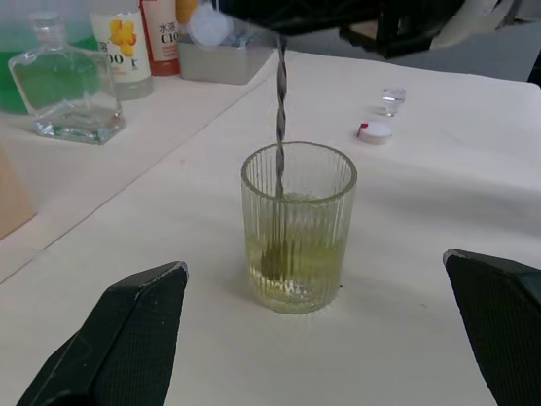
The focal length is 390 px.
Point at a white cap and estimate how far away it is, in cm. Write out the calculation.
Position in the image: (373, 131)
Edge pixels: (357, 132), (391, 132)
Apparent span = 391 − 357 = 34 px
True span ≈ 3.9 cm
Distance = focal length × true span / apparent span = 390 × 3.9 / 34 = 44.7 cm
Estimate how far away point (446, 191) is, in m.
0.371
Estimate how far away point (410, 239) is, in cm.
31.5
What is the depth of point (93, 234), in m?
0.320
